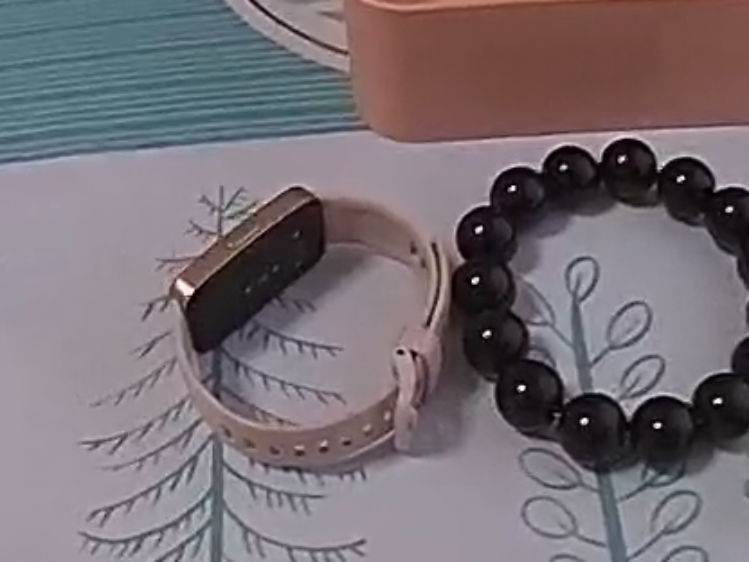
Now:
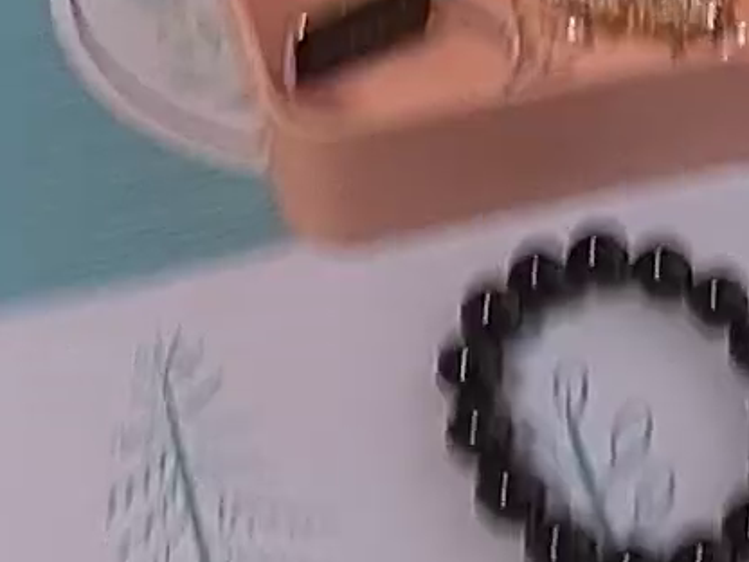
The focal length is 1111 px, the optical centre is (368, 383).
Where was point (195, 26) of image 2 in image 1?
out of view
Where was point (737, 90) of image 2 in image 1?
out of view
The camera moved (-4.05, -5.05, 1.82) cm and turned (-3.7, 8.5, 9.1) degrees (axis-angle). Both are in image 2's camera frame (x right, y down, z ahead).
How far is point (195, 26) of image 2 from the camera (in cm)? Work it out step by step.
In image 1: out of view, so can't triangulate
Depth ≈ 31.4 cm
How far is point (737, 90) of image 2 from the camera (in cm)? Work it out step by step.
In image 1: out of view, so can't triangulate
Depth ≈ 25.6 cm
